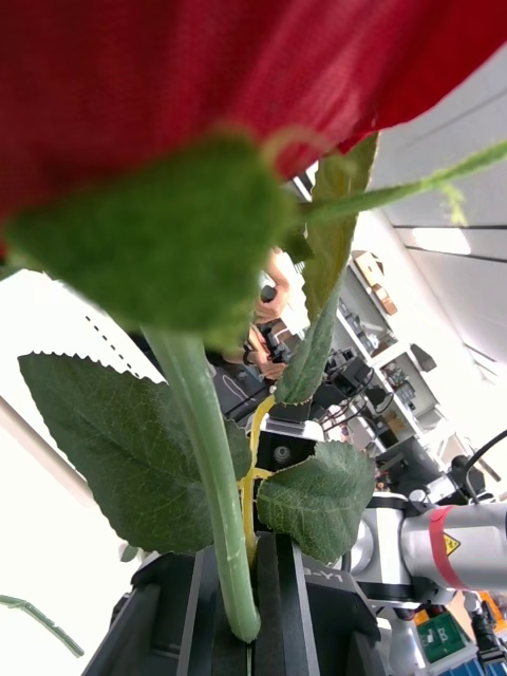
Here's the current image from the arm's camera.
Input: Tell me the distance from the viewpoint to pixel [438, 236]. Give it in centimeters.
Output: About 468.4 centimeters from the camera.
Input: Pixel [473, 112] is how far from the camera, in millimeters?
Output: Close to 3091 millimeters.
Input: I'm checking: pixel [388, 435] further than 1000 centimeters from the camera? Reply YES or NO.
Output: NO
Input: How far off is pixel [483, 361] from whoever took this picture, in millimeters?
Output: Depth: 5691 millimeters.
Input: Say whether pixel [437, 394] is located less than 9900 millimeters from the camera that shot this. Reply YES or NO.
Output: YES
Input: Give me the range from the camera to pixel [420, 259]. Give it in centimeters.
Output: Approximately 544.0 centimeters.
